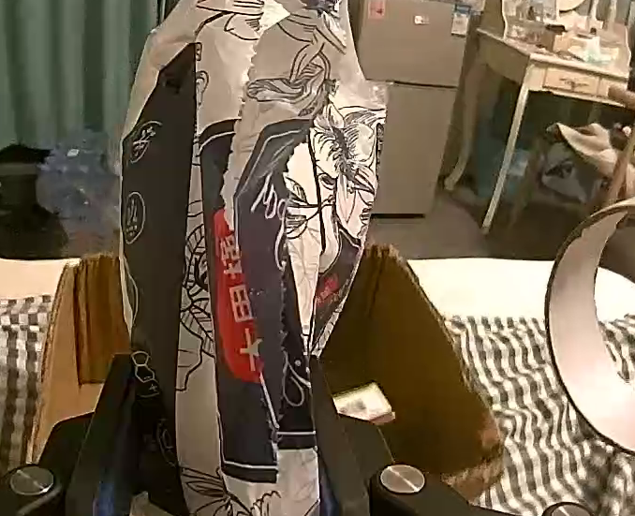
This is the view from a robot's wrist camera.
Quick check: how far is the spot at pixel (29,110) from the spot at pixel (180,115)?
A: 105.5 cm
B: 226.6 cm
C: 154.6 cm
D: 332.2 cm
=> B
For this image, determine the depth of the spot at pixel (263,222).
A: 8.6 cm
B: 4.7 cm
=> A
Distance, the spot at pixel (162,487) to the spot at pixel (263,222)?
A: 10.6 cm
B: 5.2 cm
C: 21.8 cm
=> B
